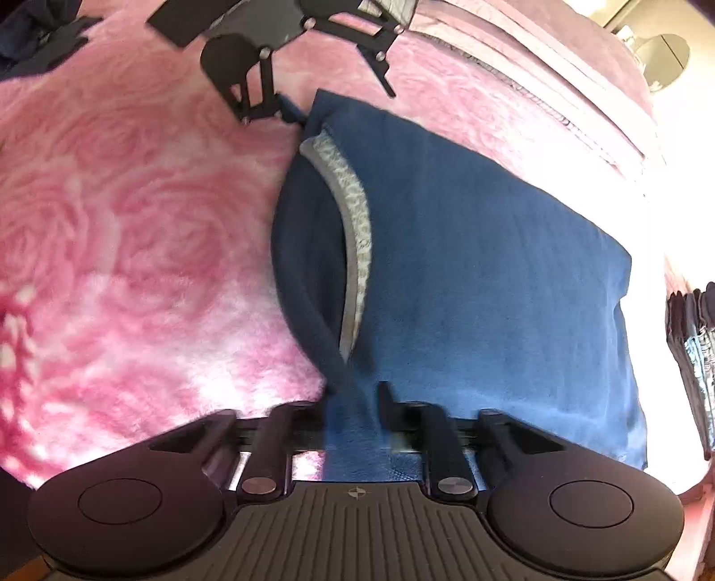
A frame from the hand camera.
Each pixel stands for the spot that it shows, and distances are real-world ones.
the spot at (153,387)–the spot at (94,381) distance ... 3.4 centimetres
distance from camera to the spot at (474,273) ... 23.9 centimetres
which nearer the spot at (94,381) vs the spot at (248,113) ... the spot at (94,381)
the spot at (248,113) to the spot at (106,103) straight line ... 17.4 centimetres
